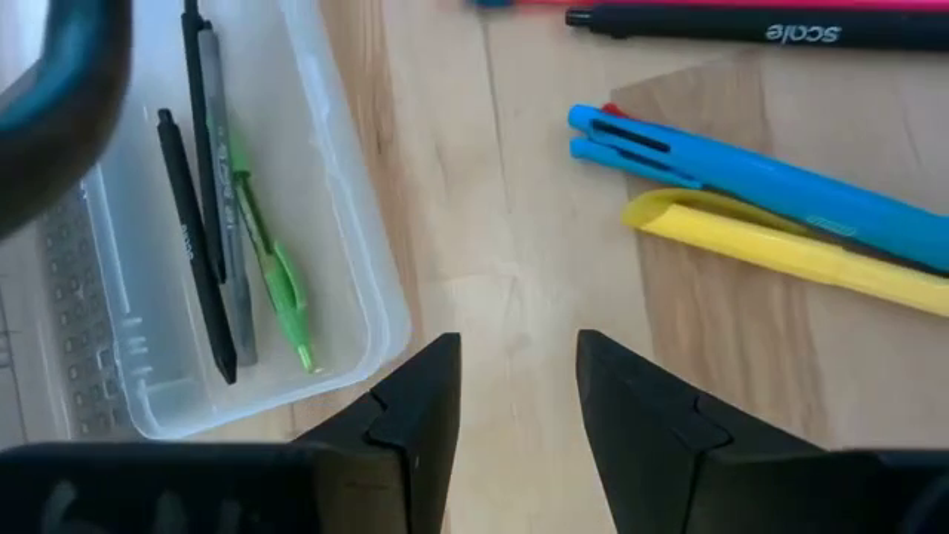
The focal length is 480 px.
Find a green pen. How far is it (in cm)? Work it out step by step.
Location: (288, 295)
Edge pixels: (231, 155), (317, 370)
Apparent size = √((317 - 231)² + (370 - 155)²) = 232 px
Actual size ≈ 10.9 cm
Distance = focal length · actual size / apparent size = 480 · 10.9 / 232 = 22.6 cm
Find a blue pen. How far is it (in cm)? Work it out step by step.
Location: (673, 156)
Edge pixels: (755, 204), (769, 158)
Apparent size = √((769 - 755)² + (204 - 158)²) = 48 px
Actual size ≈ 1.4 cm
Distance = focal length · actual size / apparent size = 480 · 1.4 / 48 = 14.0 cm
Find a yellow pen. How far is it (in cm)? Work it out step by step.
Location: (697, 217)
Edge pixels: (783, 272), (797, 224)
Apparent size = √((797 - 783)² + (272 - 224)²) = 50 px
Actual size ≈ 1.5 cm
Distance = focal length · actual size / apparent size = 480 · 1.5 / 50 = 14.4 cm
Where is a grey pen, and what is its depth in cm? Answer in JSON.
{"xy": [209, 45], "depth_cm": 24.0}
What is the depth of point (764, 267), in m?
0.150
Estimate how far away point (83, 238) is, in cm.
28.3
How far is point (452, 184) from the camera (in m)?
0.193
